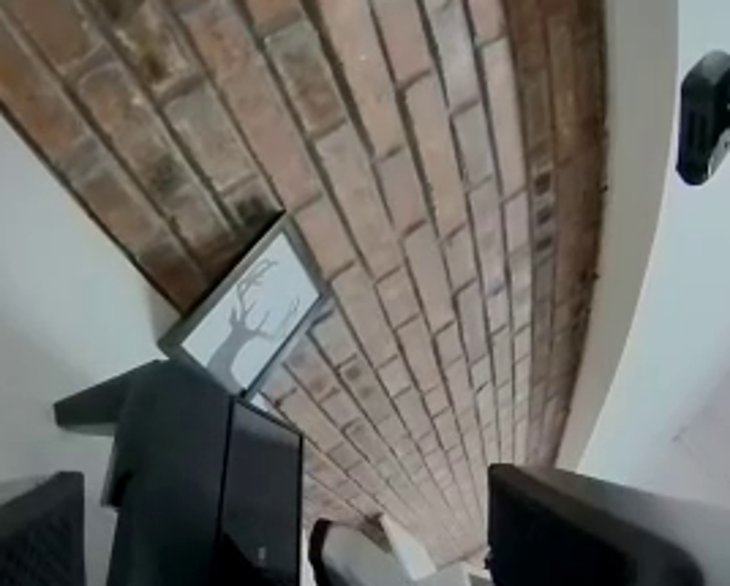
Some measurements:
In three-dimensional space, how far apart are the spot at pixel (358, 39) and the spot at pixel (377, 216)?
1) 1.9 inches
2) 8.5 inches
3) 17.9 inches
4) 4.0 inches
2)
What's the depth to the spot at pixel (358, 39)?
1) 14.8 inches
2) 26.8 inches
1)
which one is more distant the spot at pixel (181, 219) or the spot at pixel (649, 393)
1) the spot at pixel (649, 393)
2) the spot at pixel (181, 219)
1)
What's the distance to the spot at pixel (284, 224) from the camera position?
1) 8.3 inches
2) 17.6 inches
2)
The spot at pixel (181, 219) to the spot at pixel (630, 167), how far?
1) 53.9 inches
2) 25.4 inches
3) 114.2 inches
2)
